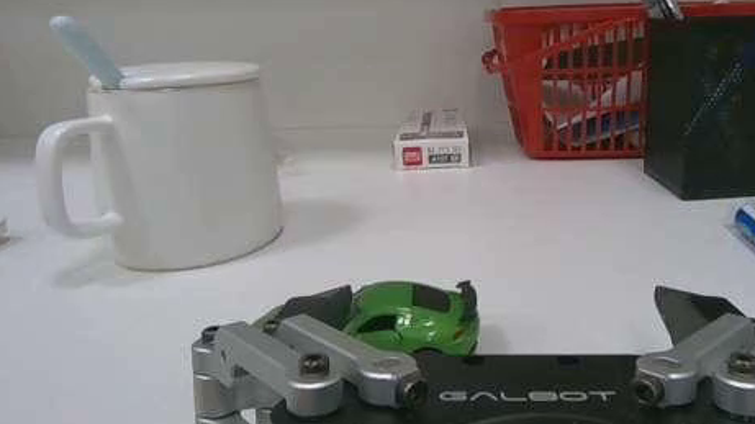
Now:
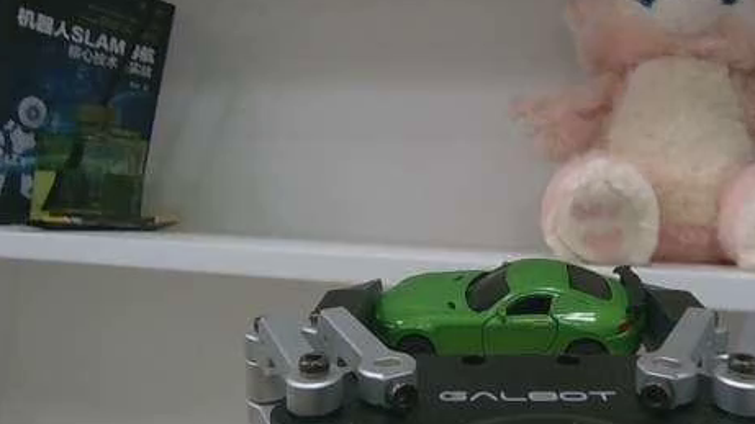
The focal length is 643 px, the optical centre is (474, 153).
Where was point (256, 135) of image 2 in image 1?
out of view
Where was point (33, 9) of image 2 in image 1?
out of view
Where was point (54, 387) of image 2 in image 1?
out of view
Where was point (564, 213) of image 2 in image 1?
out of view
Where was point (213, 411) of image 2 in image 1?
out of view
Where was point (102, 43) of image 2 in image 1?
out of view
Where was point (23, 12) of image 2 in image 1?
out of view
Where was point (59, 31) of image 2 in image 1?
out of view
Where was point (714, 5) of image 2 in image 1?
out of view
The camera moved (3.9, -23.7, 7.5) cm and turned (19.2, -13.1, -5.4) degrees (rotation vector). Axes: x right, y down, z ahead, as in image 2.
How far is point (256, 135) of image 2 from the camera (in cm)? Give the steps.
Match in image 1: out of view, so can't triangulate
Estimated depth ≈ 69.3 cm
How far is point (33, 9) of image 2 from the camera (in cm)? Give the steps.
Match in image 1: out of view, so can't triangulate
Estimated depth ≈ 60.0 cm
